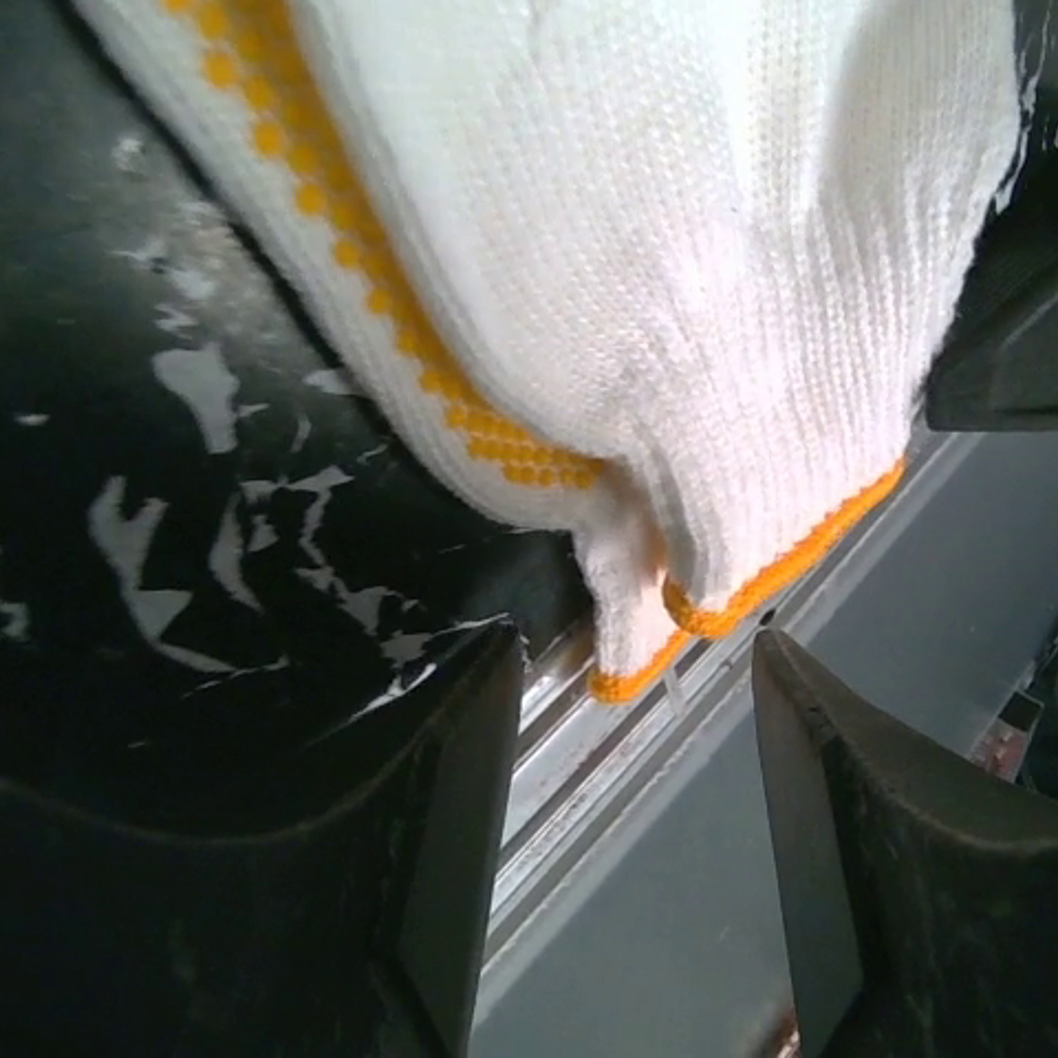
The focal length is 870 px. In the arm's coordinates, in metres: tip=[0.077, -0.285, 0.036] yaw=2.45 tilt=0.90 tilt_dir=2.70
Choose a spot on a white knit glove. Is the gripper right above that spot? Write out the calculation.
White knit glove: pixel (219, 67)
Going straight down, the gripper lands at: (529, 580)
Offset right in the picture ~ -0.033 m
Offset up in the picture ~ 0.091 m
Picture right, in the arm's axes = (cos(yaw), sin(yaw)) = (cos(2.45), sin(2.45)) = (-0.770, 0.638)
Picture up, in the arm's axes = (-sin(yaw), cos(yaw)) = (-0.638, -0.770)
Move = offset right * picture right + offset up * picture up = -0.033 * (-0.770, 0.638) + 0.091 * (-0.638, -0.770) = (-0.033, -0.091) m
Target = tip + move = (0.077, -0.285) + (-0.033, -0.091) = (0.044, -0.376) m
Length of the move = sqrt((-0.033)**2 + (-0.091)**2) = 0.097 m
Lined up (within 0.02 m)? 0.097 >= 0.02, so no
